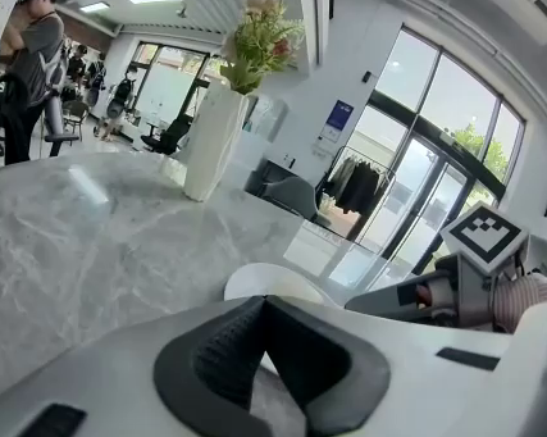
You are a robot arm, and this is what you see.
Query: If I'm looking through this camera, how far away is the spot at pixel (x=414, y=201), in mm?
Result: about 3112 mm
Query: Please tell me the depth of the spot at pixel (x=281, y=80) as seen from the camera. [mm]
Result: about 2820 mm
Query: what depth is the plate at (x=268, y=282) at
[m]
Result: about 0.240 m
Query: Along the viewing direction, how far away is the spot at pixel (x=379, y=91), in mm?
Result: about 2727 mm
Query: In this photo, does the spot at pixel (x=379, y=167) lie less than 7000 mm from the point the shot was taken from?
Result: yes
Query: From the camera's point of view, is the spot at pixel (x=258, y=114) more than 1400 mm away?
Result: yes
